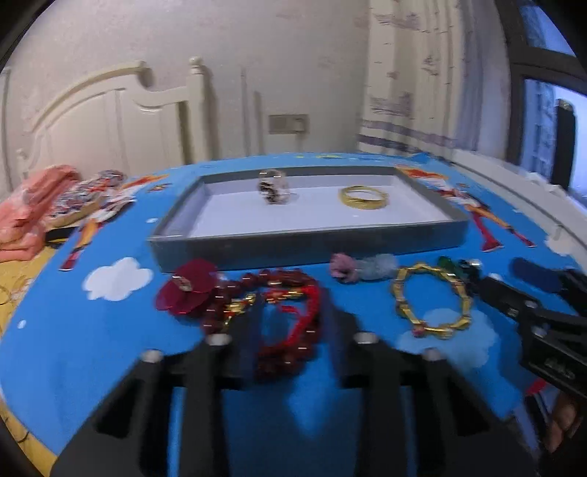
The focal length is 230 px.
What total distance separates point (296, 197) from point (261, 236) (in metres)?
0.14

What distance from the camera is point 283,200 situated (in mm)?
277

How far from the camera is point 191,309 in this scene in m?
0.12

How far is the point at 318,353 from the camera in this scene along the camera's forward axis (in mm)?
112

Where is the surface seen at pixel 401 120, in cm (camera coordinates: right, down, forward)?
(37.6, -41.7, 63.6)

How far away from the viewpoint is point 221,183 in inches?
11.77

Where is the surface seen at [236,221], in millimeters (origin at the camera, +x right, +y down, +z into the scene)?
(-61, -22, 238)

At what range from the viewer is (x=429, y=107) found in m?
0.51

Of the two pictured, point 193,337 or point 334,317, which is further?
point 193,337

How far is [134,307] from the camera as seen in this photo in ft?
0.44

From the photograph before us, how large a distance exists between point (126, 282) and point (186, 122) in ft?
2.98

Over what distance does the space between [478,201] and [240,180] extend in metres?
0.41

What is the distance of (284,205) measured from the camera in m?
0.27

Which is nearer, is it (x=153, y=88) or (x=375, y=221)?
(x=375, y=221)

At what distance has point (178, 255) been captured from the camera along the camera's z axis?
0.520ft

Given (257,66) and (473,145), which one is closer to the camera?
(473,145)

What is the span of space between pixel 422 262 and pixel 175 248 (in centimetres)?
19.4

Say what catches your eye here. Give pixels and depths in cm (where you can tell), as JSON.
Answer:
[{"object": "red bead bracelet", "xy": [283, 361]}, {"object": "dark red charm", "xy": [187, 294], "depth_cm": 12.6}, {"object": "grey tray", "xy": [308, 246], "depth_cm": 16.6}]
